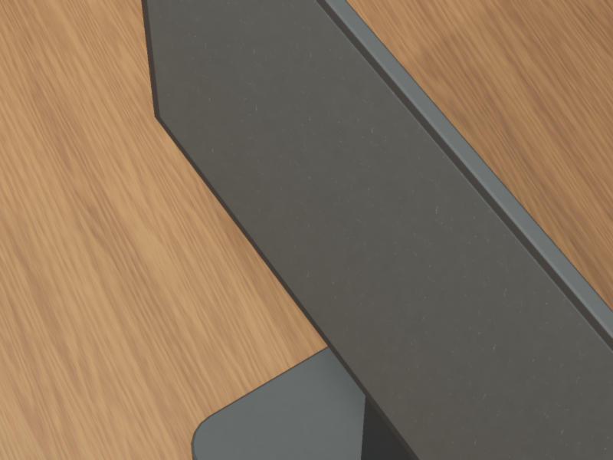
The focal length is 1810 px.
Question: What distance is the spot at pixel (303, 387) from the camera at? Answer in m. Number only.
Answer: 1.20

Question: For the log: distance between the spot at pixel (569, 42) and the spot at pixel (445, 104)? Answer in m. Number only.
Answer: 0.11

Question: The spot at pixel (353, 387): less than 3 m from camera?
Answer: Yes

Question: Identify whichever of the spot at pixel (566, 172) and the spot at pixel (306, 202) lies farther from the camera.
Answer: spot at pixel (566, 172)

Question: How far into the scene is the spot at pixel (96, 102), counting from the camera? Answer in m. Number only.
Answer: 1.34

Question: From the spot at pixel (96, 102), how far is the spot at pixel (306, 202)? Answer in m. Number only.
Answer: 0.40

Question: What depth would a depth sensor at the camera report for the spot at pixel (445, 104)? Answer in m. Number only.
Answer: 1.34

